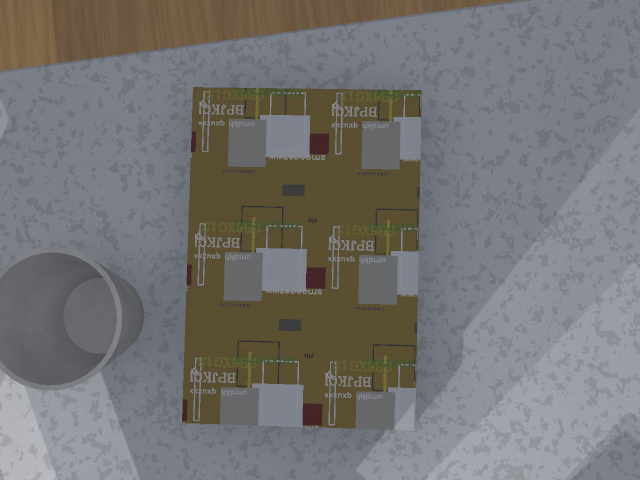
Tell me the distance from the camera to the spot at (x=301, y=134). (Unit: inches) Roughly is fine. I'd say 25 in.
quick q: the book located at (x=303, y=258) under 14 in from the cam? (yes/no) no
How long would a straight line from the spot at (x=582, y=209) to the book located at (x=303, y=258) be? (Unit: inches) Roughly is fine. Around 7 in.
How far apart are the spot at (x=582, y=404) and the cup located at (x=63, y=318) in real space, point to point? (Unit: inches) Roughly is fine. Just about 14 in.
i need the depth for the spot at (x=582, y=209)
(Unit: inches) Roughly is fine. Close to 25 in.
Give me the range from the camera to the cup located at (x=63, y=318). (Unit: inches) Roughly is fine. Estimated at 26 in.
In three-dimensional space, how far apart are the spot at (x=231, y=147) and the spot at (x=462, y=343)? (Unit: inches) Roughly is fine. Best guess: 8 in.
